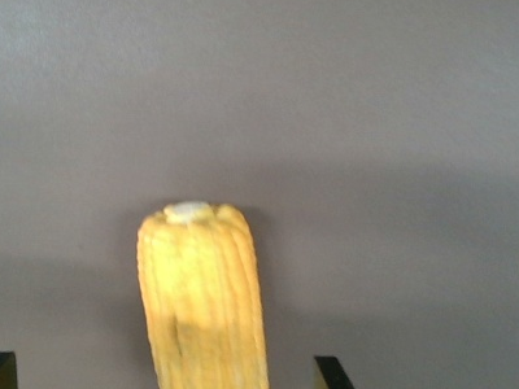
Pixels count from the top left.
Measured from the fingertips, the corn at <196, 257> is 50 millimeters away.
